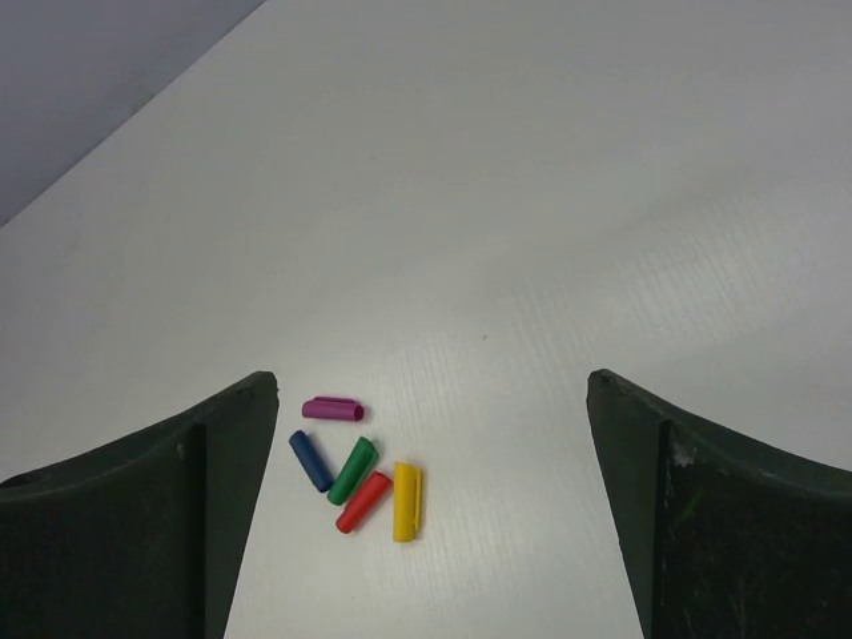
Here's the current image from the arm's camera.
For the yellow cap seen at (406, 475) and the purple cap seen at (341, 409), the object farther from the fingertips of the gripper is the purple cap.
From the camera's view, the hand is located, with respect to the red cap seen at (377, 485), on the right.
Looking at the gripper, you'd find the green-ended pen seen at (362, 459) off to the left in this shot.
